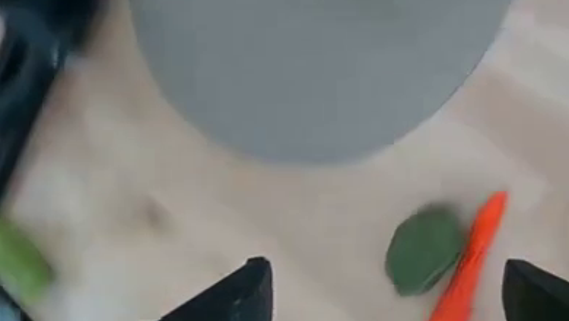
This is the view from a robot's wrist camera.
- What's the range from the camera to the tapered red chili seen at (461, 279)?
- 332 mm
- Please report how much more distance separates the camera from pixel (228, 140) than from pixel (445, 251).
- 146 mm
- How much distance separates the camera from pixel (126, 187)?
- 531 mm
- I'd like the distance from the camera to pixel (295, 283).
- 427 mm
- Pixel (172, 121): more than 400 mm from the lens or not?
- yes
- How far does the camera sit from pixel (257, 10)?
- 450 mm
